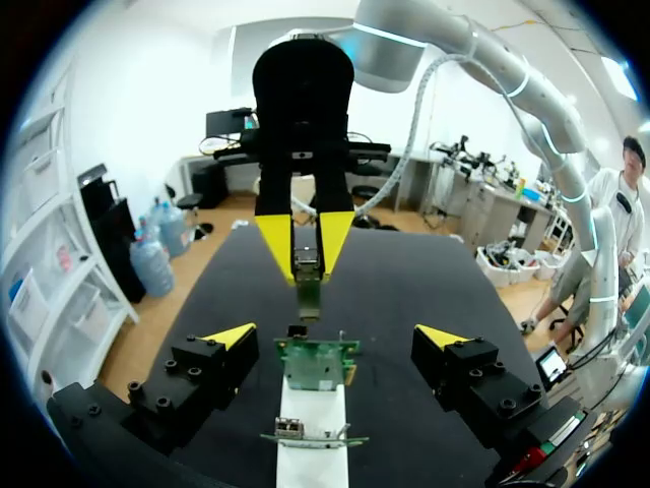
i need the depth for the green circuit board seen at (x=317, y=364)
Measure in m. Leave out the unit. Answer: 0.17
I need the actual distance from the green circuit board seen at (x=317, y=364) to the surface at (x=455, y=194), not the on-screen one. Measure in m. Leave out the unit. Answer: 2.57
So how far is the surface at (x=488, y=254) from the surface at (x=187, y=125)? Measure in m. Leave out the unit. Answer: 3.48
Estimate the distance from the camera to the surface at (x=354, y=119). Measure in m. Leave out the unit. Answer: 2.26
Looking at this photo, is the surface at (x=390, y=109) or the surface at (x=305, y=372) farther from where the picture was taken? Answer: surface at (x=390, y=109)
